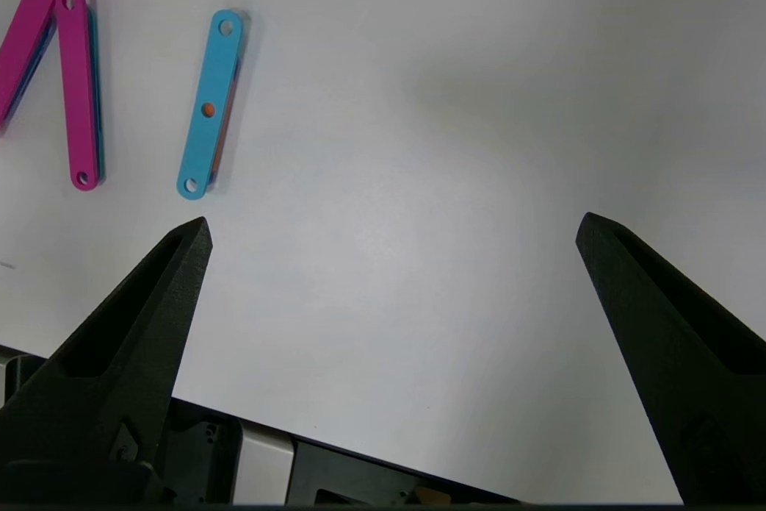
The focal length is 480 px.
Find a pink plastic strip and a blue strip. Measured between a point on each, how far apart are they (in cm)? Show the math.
Pink plastic strip: at (32, 15), depth ≈ 30.9 cm
Blue strip: at (225, 45), depth ≈ 28.9 cm
Gap in the image plane ≈ 13.5 cm
Depth gap = 30.9 - 28.9 = 2.0 cm
Total distance = √(gap in the image plane² + depth gap²) = √(13.5² + 2.0²) = 13.6 cm
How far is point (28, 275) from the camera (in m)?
0.38
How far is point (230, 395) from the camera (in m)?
0.37
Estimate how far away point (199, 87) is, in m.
0.30
